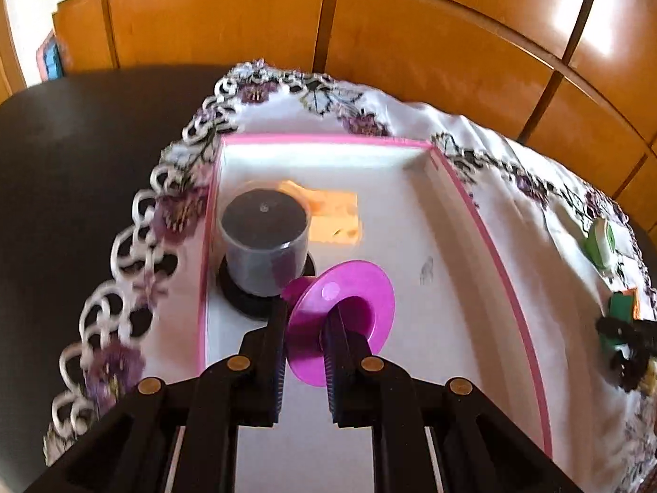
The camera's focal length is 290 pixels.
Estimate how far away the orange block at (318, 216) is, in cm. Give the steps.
Actual span ~ 3.5 cm
Edge pixels: (314, 242), (324, 189)
Span in pixels = sqrt((324 - 314)**2 + (242 - 189)**2) = 54 px
Depth = focal length * actual span / span in pixels = 290 * 3.5 / 54 = 18.8 cm
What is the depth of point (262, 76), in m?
0.346
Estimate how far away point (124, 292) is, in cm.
16.5
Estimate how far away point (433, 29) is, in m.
0.307
